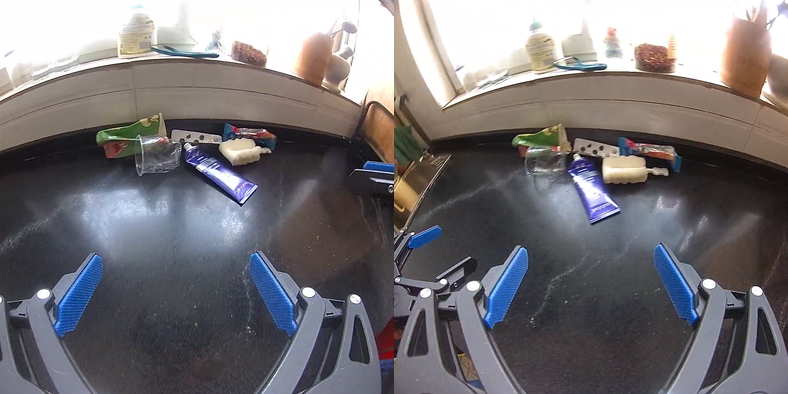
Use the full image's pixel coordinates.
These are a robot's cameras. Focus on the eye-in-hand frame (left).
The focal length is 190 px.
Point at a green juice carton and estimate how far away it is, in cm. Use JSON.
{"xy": [130, 138], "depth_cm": 33.5}
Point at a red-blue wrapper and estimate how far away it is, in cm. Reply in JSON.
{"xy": [251, 134], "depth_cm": 35.2}
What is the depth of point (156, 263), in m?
0.231
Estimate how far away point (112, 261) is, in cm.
23.0
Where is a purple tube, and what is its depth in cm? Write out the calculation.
Location: (217, 169)
Opposite edges: (184, 148), (250, 196)
Size in pixels = √((250 − 184)² + (196 − 148)²) = 82 px
Real size ≈ 14.3 cm
Depth = focal length × real size ÷ size in pixels = 190 × 14.3 ÷ 82 = 33.1 cm
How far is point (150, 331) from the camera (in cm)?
17.7
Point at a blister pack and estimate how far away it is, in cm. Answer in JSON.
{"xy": [197, 136], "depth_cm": 38.5}
